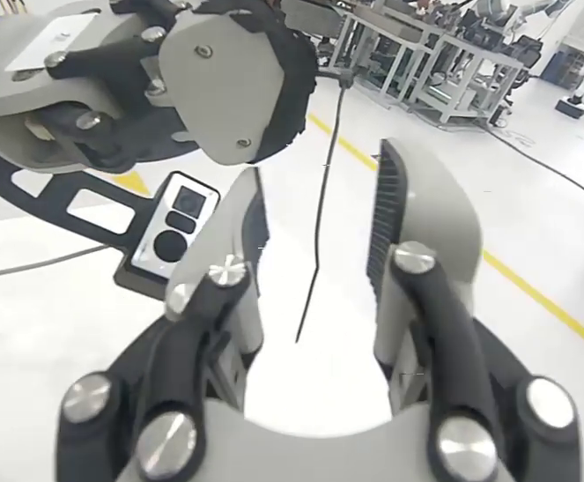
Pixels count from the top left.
In this picture, how far from the camera is the spot at <342, 49>? Give it in meters. Reply in plain English.
Answer:
4.05 m or so.
If you measured from the camera, would the spot at <546, 278> or the spot at <195, 100> be closer? Reply in plain English.
Answer:
I'd say the spot at <195, 100>.
From this vantage point, how far off is the spot at <273, 238>? Give it in meters. Reply in plain English.
Answer:
About 0.58 m from the camera.
I'd like the distance from the camera to the spot at <342, 21>. Give it in meters. Reply in plain English.
Answer:
Estimated at 3.88 m.
I'd like the distance from the camera to the spot at <574, 284>. Give it in meters. Reply in plain English.
Answer:
The depth is 2.16 m.
